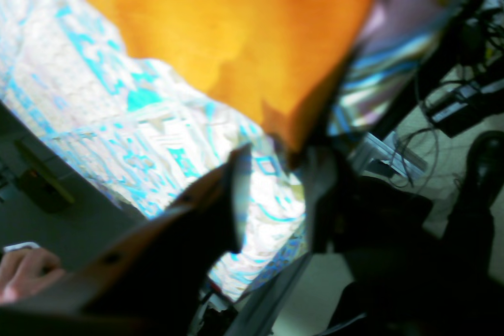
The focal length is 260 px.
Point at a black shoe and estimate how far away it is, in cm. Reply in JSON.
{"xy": [491, 157], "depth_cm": 71.5}
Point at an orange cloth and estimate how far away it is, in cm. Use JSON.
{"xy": [257, 51], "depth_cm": 9.9}
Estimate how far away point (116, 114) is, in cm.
22.1
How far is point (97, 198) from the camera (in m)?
2.135
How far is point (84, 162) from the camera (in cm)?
40.8
